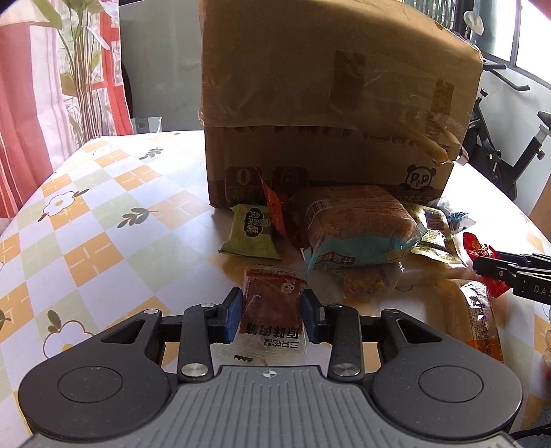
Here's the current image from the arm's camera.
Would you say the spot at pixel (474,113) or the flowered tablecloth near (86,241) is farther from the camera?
Looking at the spot at pixel (474,113) and the flowered tablecloth near (86,241), the one further back is the spot at pixel (474,113).
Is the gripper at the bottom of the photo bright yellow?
No, it's black.
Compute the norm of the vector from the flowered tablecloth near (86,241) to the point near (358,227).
distance from the flowered tablecloth near (86,241) to the point near (358,227) is roughly 261 millimetres
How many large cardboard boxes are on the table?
There is one large cardboard box.
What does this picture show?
A black gripper reaches over a table with a checked floral cloth, where various packets lie in front of a big box and another gripper reaches in from the right.
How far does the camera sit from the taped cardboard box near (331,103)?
In this image, the depth of the taped cardboard box near (331,103) is roughly 195 millimetres.
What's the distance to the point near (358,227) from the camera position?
Judging by eye, the point near (358,227) is 184 millimetres from the camera.
